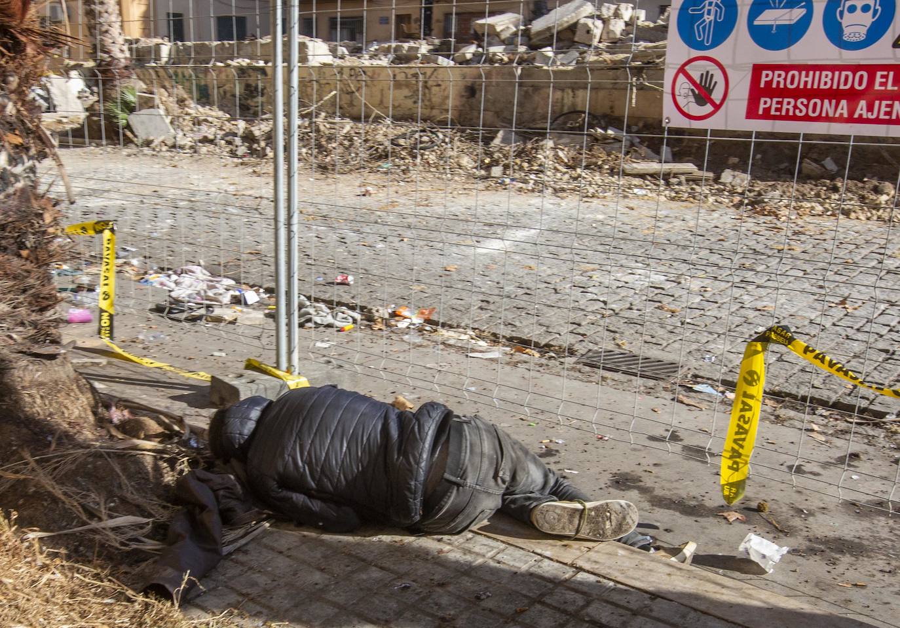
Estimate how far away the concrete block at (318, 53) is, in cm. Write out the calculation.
Edge pixels: (299, 57), (333, 57)
Physical size ≈ 23.1 cm
Size in pixels = 333 - 299 = 34 px
Focal length ≈ 780 px
Depth = focal length × physical size / size in pixels = 780 × 23.1 / 34 = 529.9 cm
